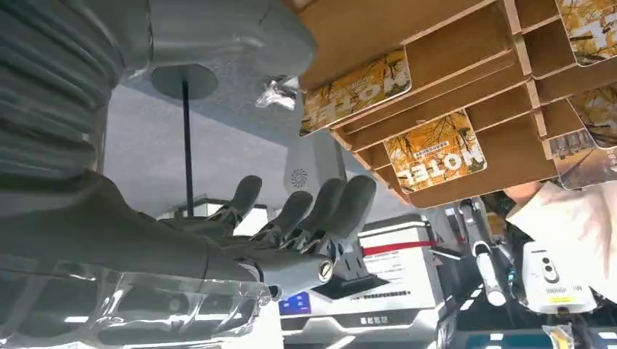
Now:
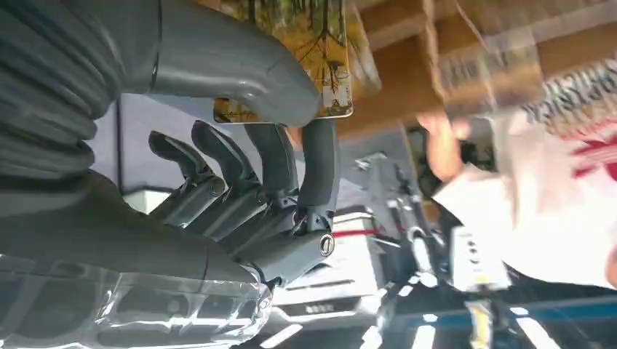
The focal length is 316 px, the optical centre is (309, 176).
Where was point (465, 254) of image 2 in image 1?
[539, 271]
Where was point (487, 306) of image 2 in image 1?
[568, 330]
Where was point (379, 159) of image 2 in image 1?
hidden
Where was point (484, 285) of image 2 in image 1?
[563, 307]
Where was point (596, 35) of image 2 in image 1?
out of view
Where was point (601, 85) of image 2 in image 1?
out of view
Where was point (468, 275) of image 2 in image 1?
[543, 295]
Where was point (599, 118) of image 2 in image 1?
out of view
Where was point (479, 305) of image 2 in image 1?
[558, 328]
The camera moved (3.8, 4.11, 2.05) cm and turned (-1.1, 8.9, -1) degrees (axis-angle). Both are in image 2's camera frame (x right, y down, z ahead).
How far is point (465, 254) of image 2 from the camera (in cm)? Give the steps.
Match in image 1: (539, 271)
Lens distortion: small
Corrected for the turn = (539, 271) rotated by (1.1, -8.9, 1) degrees = (469, 259)
Shift in y = 259 - 254 = 5 px, too small to triangulate
Depth by eye: about 183.0 cm
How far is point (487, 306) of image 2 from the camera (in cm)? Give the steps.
Match in image 1: (568, 330)
Lens distortion: small
Corrected for the turn = (568, 330) rotated by (1.1, -8.9, 1) degrees = (491, 311)
Shift in y = 311 - 306 = 5 px, too small to triangulate
Depth by eye: about 177.5 cm
